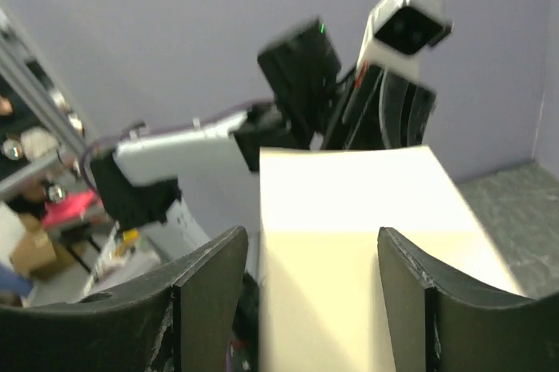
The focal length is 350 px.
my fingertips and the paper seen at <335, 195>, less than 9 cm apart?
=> Yes.
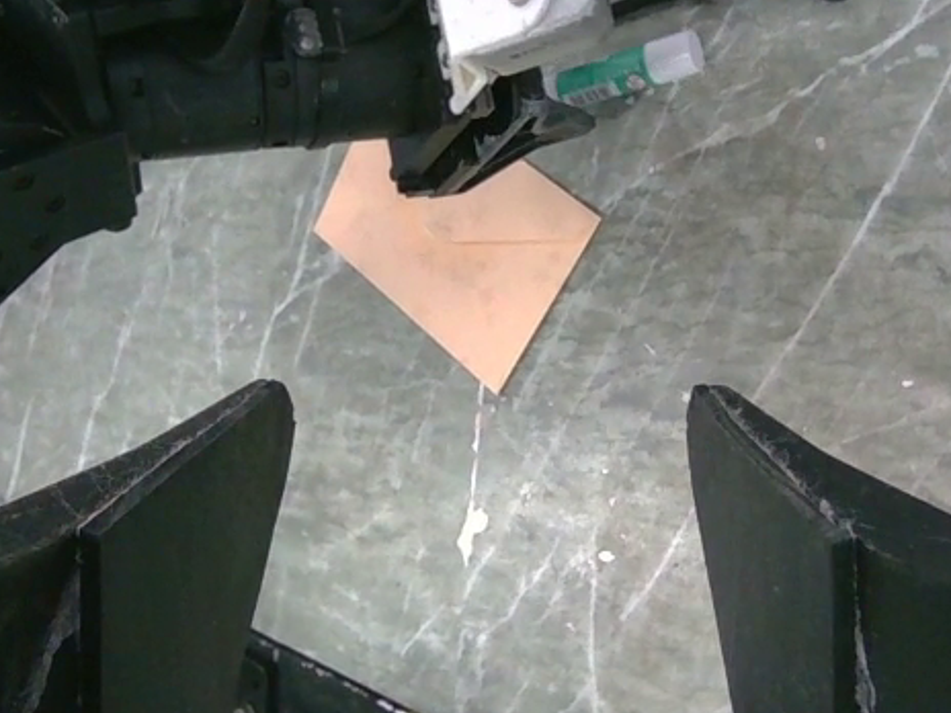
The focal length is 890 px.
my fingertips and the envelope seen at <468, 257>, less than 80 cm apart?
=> Yes.
